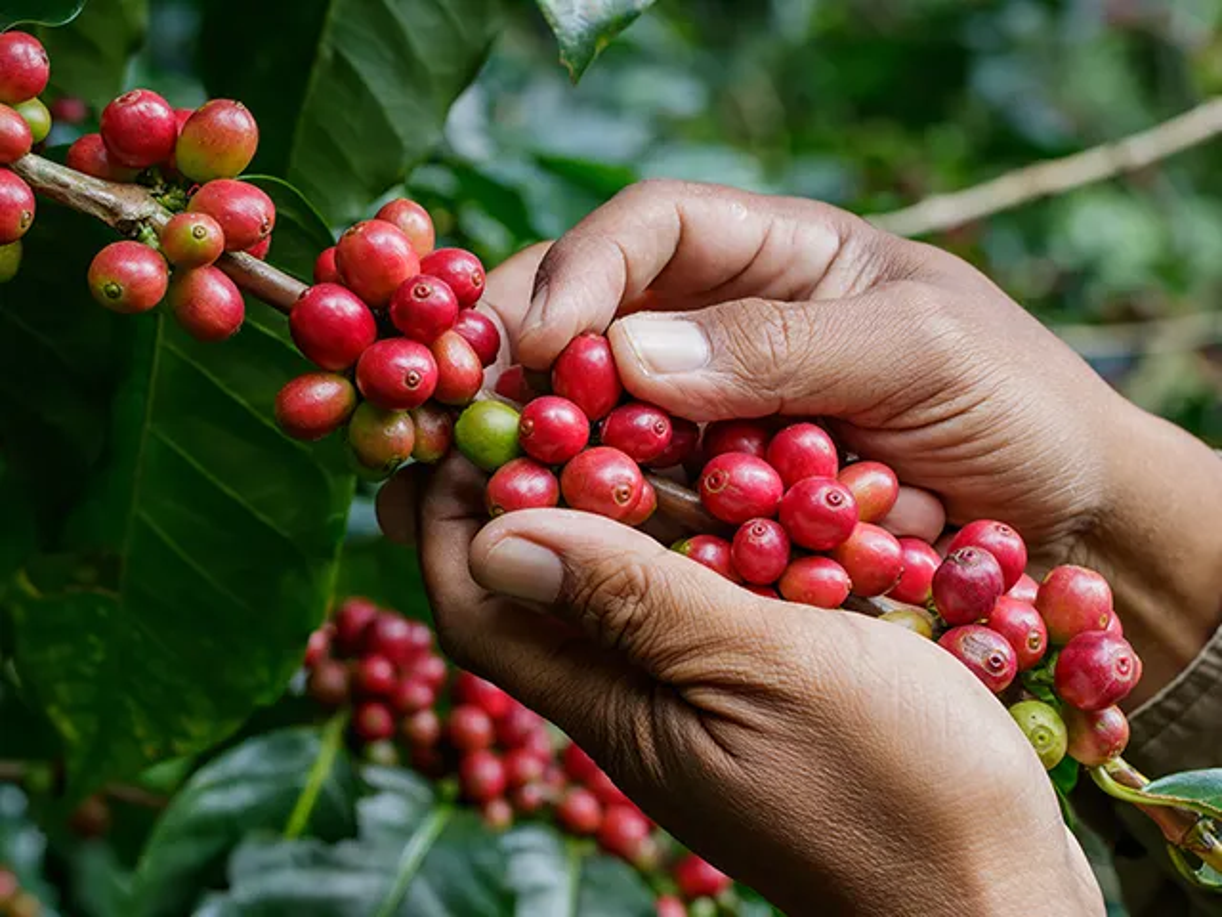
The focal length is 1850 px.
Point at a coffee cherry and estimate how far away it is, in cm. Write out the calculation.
Pixel: (589, 375)
Edges: (577, 337), (600, 419)
Span in pixels = sqrt((600 - 577)^2 + (419 - 337)^2) = 85 px
Physical span: about 1.5 cm
Depth = focal length * physical span / span in pixels = 1850 * 1.5 / 85 = 32.6 cm
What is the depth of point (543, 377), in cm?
34.0
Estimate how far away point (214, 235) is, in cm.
29.5
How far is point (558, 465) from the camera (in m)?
0.317
